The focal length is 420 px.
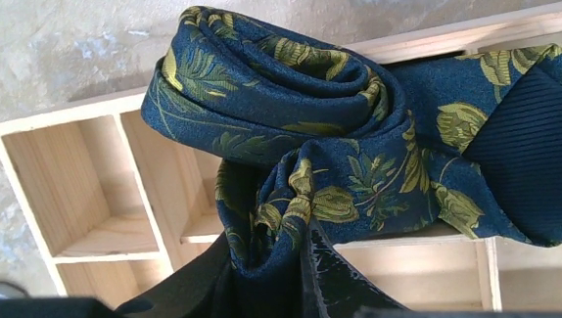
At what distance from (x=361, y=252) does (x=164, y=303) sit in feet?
0.587

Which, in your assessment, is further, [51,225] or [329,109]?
[51,225]

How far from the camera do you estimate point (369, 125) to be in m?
0.129

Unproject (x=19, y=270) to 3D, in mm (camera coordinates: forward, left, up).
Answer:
(336, 204, -87)

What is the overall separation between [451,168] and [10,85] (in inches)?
10.73

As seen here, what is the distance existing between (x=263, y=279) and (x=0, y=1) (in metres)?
0.259

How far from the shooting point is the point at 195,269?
0.316 feet

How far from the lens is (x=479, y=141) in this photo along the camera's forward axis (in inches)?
5.35

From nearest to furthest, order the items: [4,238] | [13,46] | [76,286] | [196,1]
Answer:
[196,1]
[76,286]
[13,46]
[4,238]

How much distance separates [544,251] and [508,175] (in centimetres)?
10.4

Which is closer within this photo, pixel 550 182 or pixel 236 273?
pixel 236 273

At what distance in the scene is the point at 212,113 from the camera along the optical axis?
0.397 feet

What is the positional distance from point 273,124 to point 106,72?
0.166 metres

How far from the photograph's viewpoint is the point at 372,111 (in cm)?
12.9

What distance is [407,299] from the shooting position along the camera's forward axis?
24.2cm

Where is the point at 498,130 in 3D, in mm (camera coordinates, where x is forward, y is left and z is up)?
(133, -71, 9)

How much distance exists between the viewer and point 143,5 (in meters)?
0.228

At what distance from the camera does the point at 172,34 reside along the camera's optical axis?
0.229 metres

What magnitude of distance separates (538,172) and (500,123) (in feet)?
0.064

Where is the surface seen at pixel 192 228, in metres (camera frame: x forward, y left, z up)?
(0.233, 0.048, -0.038)

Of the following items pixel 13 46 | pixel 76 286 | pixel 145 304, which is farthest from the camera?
pixel 13 46

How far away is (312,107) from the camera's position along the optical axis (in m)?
0.120
